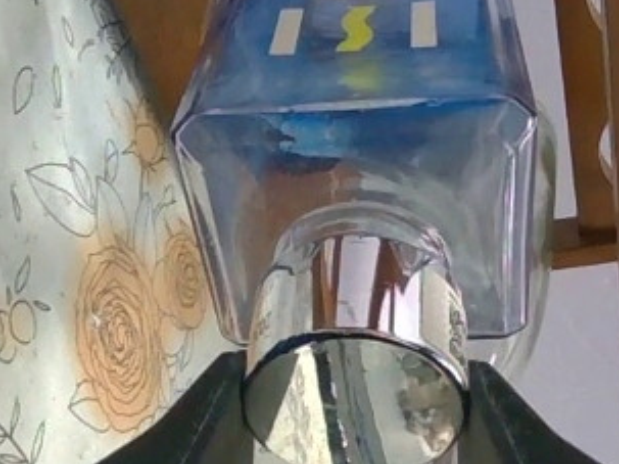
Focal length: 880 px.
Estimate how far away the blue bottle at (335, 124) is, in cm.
15.0
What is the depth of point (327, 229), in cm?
13.9
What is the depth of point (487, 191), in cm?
15.0
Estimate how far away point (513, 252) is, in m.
0.16
